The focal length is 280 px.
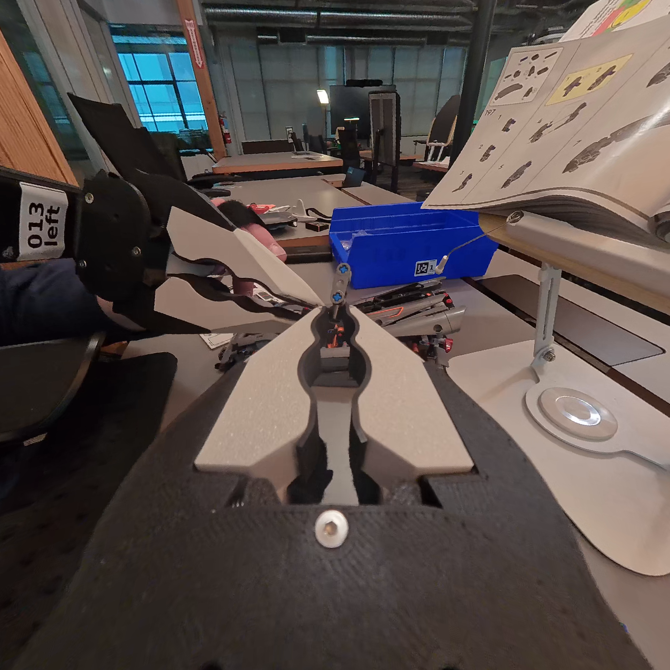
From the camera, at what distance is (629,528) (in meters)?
0.20

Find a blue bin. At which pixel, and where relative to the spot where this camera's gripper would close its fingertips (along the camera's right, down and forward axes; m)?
(409, 239), offset (0.126, -0.147, 0.323)

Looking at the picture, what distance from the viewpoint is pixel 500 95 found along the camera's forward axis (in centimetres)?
33.3

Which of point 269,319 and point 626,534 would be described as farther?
point 626,534

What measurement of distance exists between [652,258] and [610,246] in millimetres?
23

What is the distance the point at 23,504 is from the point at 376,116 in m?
1.88

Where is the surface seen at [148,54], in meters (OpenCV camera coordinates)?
(-3.155, -4.758, 4.764)

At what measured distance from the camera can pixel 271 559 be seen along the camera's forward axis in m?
0.05

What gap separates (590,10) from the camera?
33.4 cm

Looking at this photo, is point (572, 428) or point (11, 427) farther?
point (572, 428)

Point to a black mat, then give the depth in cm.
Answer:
(72, 471), 23.6 cm

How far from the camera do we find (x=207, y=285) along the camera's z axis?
17.6 cm

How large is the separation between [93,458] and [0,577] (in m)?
0.08

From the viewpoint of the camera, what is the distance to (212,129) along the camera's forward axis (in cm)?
399.6

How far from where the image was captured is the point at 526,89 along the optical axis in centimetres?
31.2

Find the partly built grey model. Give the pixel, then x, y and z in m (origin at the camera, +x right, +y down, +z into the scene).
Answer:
[420,319], at (0.087, -0.016, 0.285)

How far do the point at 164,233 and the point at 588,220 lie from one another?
0.938 ft

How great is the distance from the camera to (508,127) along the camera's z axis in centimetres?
31.5

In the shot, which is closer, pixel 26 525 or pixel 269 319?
pixel 269 319

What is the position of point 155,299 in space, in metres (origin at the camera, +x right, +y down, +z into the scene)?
(-0.111, -0.022, 0.173)
